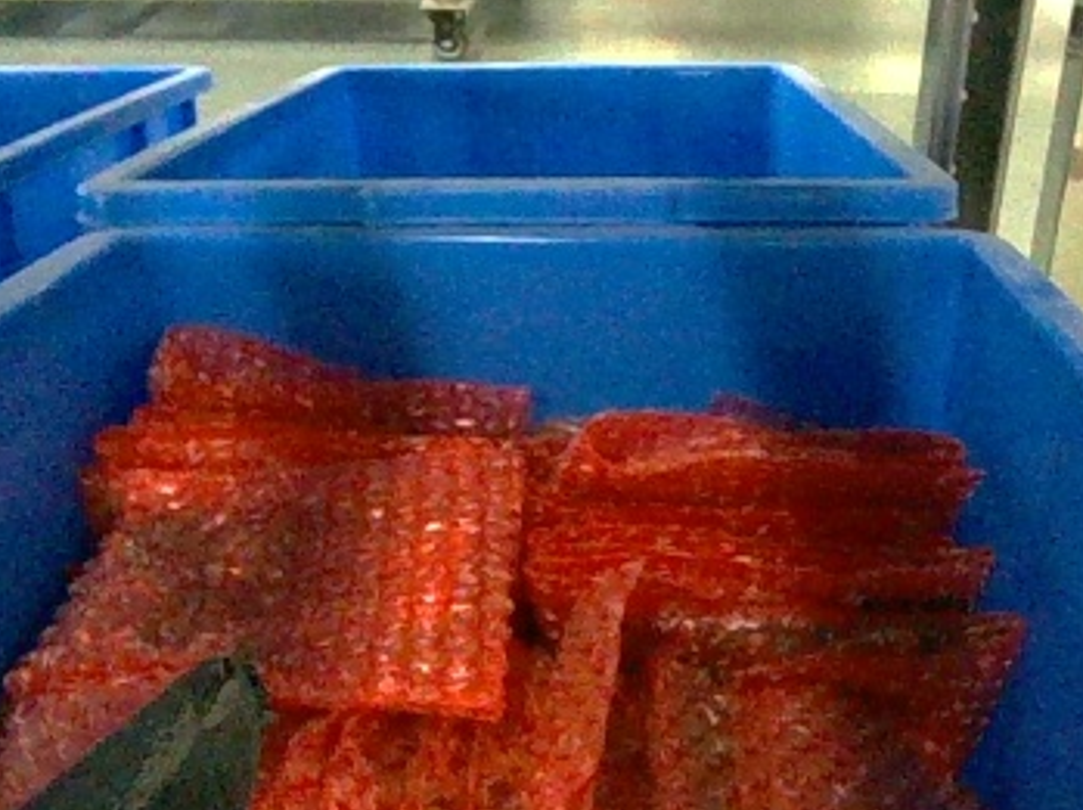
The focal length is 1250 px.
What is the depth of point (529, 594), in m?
0.376
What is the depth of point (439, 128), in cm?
92.3
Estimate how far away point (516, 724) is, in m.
0.334
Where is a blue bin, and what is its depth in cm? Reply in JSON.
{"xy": [383, 147], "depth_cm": 91.8}
